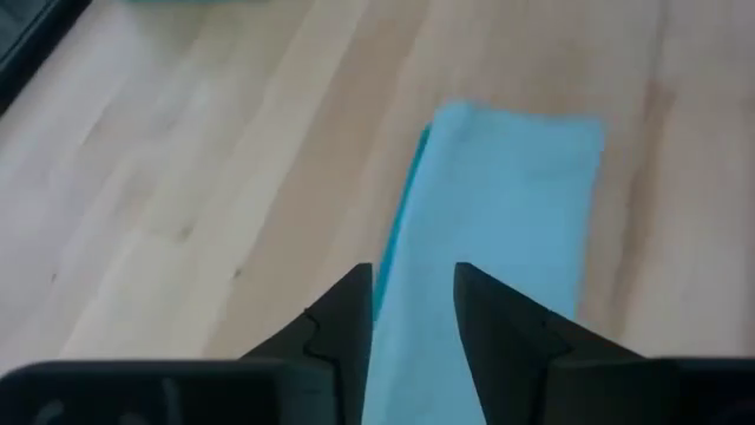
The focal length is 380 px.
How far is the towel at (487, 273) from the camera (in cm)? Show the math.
Actual size ≈ 9.4 cm
Edges: (385, 257), (580, 288)
Apparent size = √((580 - 385)² + (288 - 257)²) = 197 px
Depth = focal length · actual size / apparent size = 380 · 9.4 / 197 = 18.1 cm
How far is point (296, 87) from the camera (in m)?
0.27
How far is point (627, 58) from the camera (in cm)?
21.6
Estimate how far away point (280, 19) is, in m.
0.30
